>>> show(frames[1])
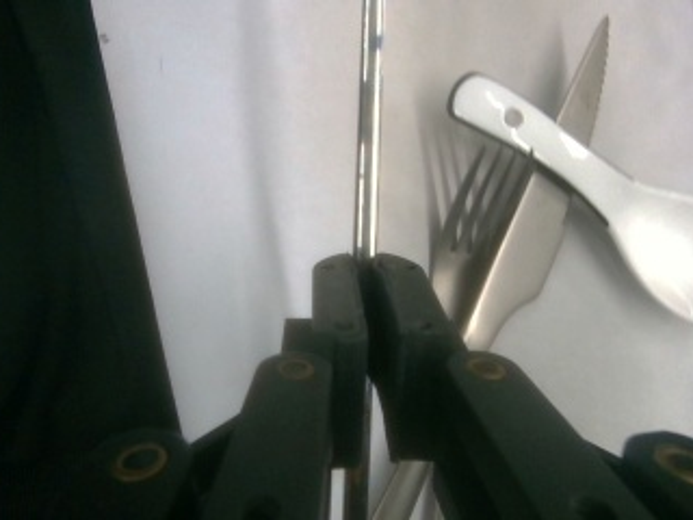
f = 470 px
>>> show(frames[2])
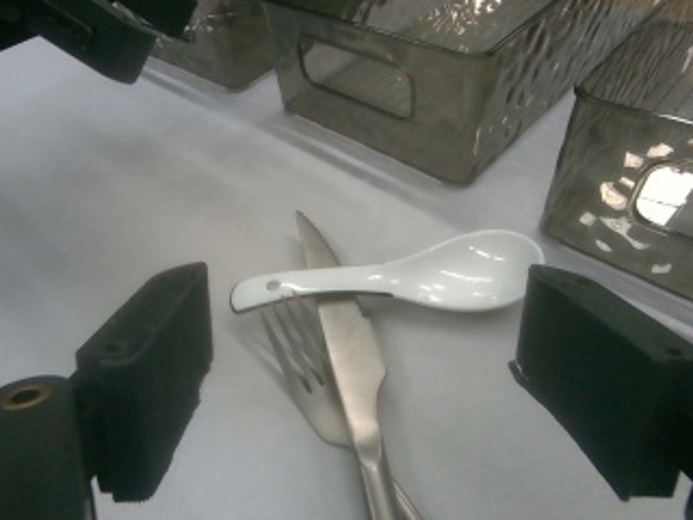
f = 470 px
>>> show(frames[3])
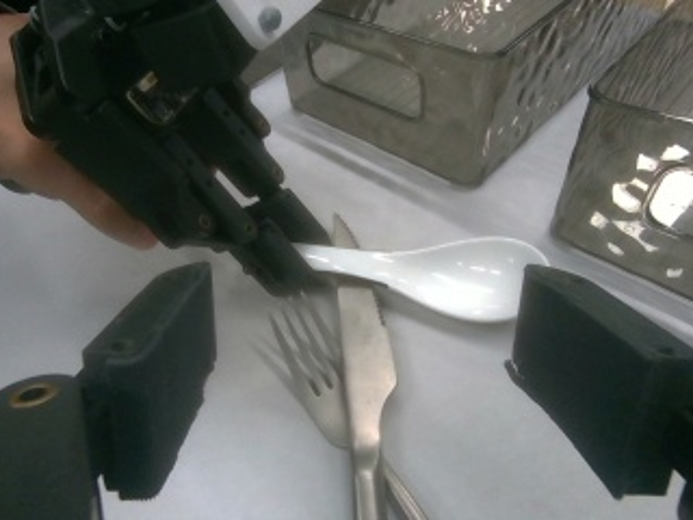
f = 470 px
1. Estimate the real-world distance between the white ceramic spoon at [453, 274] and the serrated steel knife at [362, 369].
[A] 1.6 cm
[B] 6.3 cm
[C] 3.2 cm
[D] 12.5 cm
B
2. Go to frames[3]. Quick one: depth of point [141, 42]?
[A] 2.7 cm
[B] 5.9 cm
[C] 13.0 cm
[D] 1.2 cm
C
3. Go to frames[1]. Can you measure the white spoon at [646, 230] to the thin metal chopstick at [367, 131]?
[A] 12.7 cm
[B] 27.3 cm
A
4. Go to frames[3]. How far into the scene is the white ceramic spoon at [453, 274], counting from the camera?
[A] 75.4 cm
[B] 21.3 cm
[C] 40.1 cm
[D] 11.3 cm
B
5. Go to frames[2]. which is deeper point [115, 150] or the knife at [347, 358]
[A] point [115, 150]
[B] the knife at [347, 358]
A
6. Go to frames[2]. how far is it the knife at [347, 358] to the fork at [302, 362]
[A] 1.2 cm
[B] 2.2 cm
B
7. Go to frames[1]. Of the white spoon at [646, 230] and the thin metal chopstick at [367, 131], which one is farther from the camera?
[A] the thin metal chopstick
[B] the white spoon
B
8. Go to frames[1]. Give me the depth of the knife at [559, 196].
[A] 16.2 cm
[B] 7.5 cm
A
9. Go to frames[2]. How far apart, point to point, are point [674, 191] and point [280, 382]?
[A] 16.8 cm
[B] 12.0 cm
A
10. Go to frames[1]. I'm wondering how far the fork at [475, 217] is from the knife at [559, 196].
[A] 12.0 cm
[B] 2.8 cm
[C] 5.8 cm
B
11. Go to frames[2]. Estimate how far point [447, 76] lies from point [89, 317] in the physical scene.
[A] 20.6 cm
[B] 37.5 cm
A
